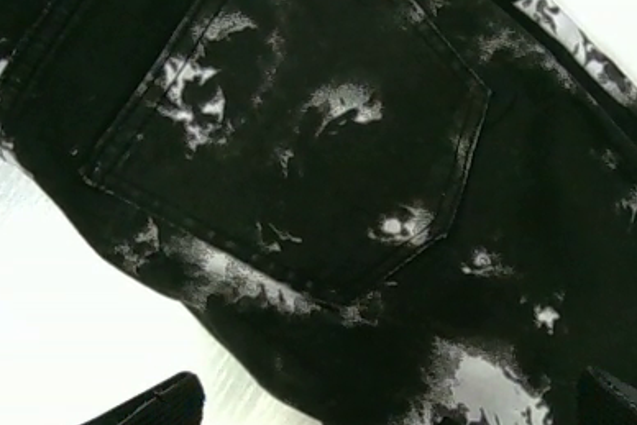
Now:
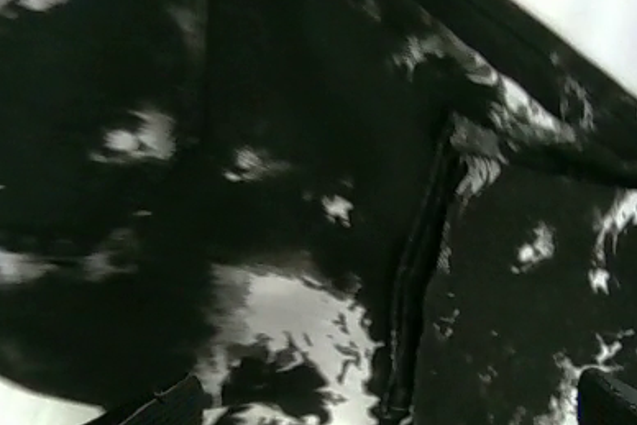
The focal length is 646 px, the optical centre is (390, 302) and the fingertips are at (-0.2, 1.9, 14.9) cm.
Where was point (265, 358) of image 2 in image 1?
[462, 423]
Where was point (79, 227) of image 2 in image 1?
[344, 283]
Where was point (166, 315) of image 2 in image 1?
[392, 367]
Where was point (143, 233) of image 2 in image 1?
[388, 299]
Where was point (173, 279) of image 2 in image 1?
[403, 340]
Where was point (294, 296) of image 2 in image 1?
[493, 381]
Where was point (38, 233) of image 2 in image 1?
[315, 280]
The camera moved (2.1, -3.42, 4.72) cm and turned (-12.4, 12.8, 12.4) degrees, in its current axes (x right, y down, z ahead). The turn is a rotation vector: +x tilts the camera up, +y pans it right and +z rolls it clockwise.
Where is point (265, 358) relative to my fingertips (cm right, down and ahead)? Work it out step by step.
Match in image 1: (462, 423)
Lens distortion: small
Corrected for the turn = (462, 423) rotated by (12.4, -12.8, -12.4) degrees = (327, 280)
Parallax in y = 280 − 358 = -78 px
Pixels from centre = 280 − 302 = -22 px
Depth = (focal length × move down − pixels from centre × move ahead) / parallax = (646 × (-3.42) − (-22) × 4.72) / (-78) = (-2209.32 − (-103.84)) / (-78) = -2105.48 / (-78) = 27.0 cm
Right of the camera = (x − centre x) × depth / focal length = (265 − 390) × 27.0 / 646 = -5.2 cm
Down from the camera = (y − centre y) × depth / focal length = (358 − 302) × 27.0 / 646 = 2.3 cm
Offset = (right, down, depth) − fingertips = (-5.2, 2.3, 27.0) − (-0.2, 1.9, 14.9) = (-5.0, 0.4, 12.1) cm
Between the fingers? no
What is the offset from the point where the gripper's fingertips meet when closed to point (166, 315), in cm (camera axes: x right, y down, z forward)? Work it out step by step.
Match in image 1: (392, 367)
Lens distortion: small
Corrected for the turn = (392, 367) rotated by (12.4, -12.8, -12.4) degrees = (245, 241)
Parallax in x = 245 − 166 = 79 px
Pixels from centre = 245 − 390 = -145 px
Depth = (focal length × move right − pixels from centre × move ahead) / parallax = (646 × 2.1 − (-145) × 4.72) / 79 = (1356.6 − (-684.4)) / 79 = 2041 / 79 = 25.8 cm
Right of the camera = (x − centre x) × depth / focal length = (166 − 390) × 25.8 / 646 = -8.9 cm
Down from the camera = (y − centre y) × depth / focal length = (315 − 302) × 25.8 / 646 = 0.5 cm
Offset = (right, down, depth) − fingertips = (-8.9, 0.5, 25.8) − (-0.2, 1.9, 14.9) = (-8.7, -1.4, 10.9) cm
Between the fingers? no
